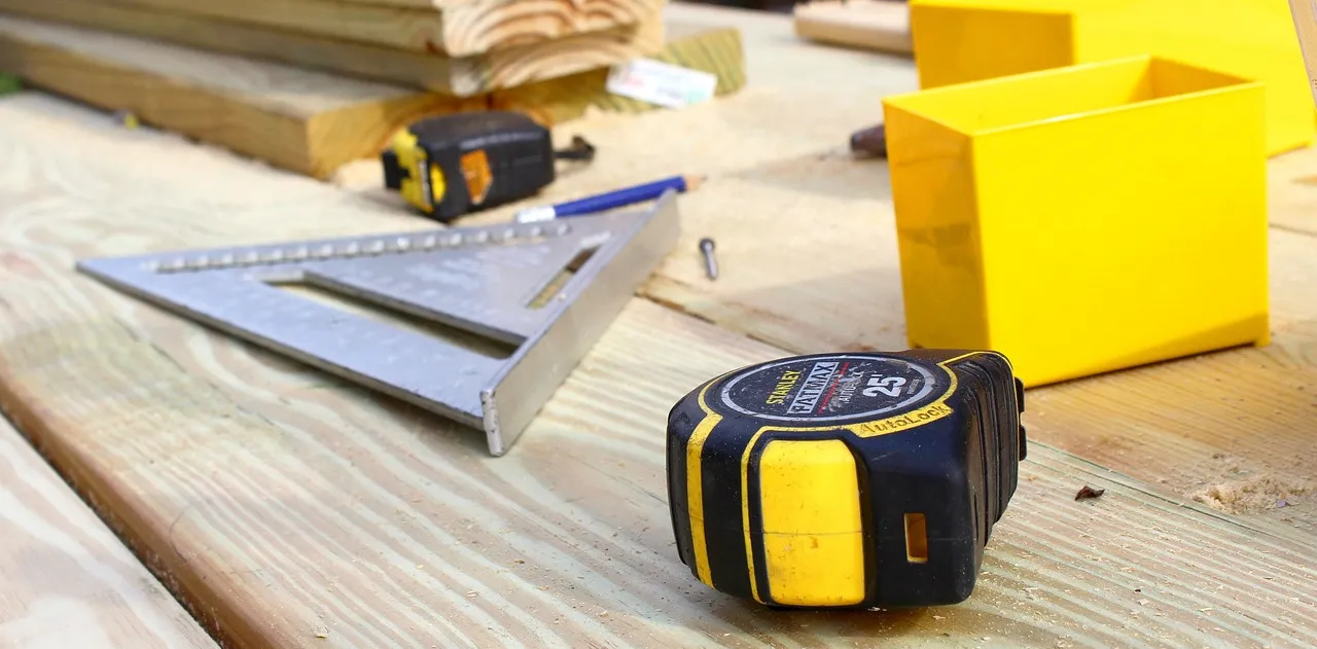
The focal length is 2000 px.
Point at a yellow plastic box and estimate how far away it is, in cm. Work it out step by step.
Location: (1084, 215)
Endpoints: (897, 217), (1266, 215)
Size in the image = sqrt((1266 - 897)^2 + (217 - 215)^2) = 369 px
True size ≈ 11.6 cm
Depth = focal length * true size / size in the image = 2000 * 11.6 / 369 = 62.9 cm
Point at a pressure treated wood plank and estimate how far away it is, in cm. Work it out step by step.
Location: (596, 91)
Endpoints: (493, 107), (741, 48)
Size in the image = sqrt((741 - 493)^2 + (107 - 48)^2) = 255 px
True size ≈ 13.2 cm
Depth = focal length * true size / size in the image = 2000 * 13.2 / 255 = 103.5 cm
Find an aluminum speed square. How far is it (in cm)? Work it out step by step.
Location: (436, 287)
Endpoints: (78, 266), (620, 303)
Size in the image = sqrt((620 - 78)^2 + (303 - 266)^2) = 543 px
True size ≈ 19.7 cm
Depth = focal length * true size / size in the image = 2000 * 19.7 / 543 = 72.6 cm
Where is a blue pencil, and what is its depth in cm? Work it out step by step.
Location: (609, 199)
Endpoints: (517, 219), (704, 179)
Size in the image = sqrt((704 - 517)^2 + (219 - 179)^2) = 191 px
True size ≈ 8.0 cm
Depth = focal length * true size / size in the image = 2000 * 8.0 / 191 = 83.8 cm
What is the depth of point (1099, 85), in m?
0.691
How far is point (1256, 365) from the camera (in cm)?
63.5
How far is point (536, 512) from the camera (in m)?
0.587
